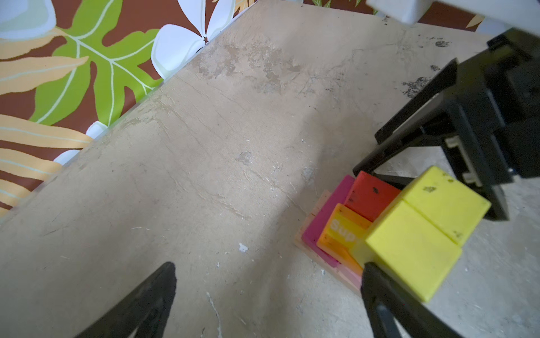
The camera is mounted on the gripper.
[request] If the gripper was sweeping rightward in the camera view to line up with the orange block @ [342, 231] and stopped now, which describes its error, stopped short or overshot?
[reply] stopped short
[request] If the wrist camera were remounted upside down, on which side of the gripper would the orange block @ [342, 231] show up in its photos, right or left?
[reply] left
